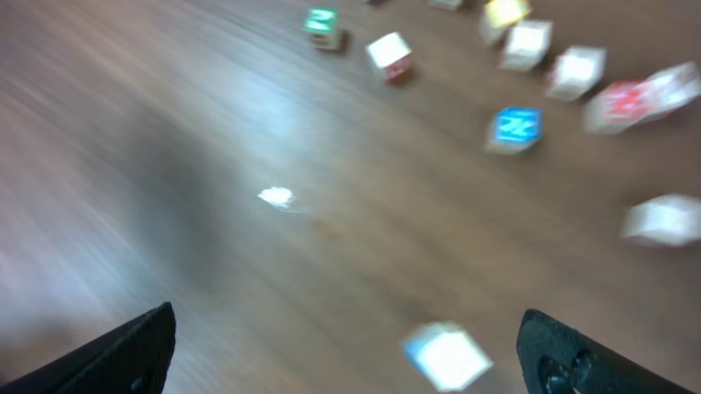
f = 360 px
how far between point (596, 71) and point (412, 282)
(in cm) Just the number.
28.1
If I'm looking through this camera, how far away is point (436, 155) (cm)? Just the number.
36.2
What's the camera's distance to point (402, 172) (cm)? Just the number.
36.5
